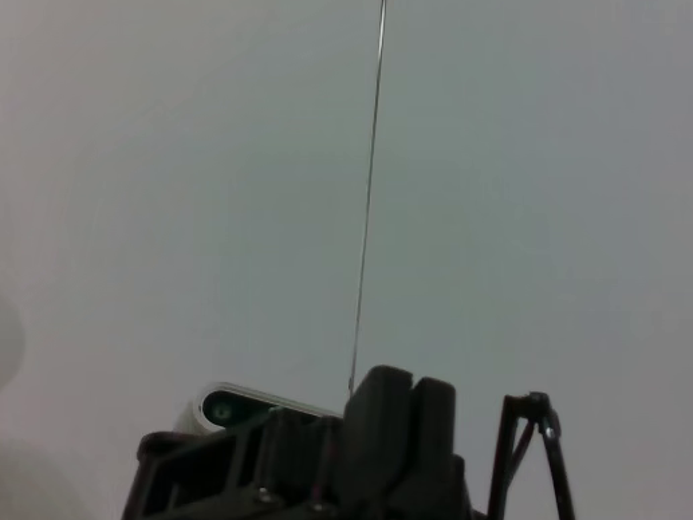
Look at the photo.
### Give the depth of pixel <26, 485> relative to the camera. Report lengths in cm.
Pixel <26, 485> sits about 59.5 cm away.

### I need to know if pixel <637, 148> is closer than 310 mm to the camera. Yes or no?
no

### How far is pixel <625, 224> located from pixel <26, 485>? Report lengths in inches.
The distance is about 18.6 in.

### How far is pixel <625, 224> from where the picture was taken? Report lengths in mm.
It's roughly 597 mm from the lens.

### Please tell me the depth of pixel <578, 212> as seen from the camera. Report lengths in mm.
Roughly 599 mm from the viewpoint.

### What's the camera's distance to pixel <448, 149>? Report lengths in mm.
Roughly 606 mm from the viewpoint.

